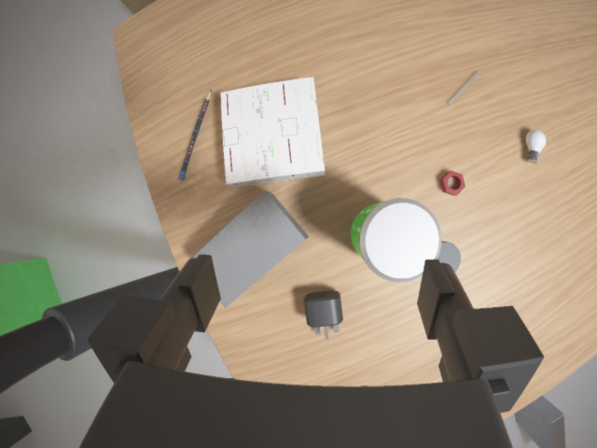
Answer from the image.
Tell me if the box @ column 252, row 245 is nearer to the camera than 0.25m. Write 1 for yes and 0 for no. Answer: 0
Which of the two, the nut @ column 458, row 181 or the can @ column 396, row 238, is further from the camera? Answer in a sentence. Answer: The nut is the farther one.
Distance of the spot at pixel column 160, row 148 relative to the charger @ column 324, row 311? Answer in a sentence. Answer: My estimate is 0.285m.
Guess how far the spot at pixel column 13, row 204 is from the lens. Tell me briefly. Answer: Around 1.485m.
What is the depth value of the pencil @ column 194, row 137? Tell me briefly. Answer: About 0.363m.
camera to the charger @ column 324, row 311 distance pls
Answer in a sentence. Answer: It's about 0.320m away.
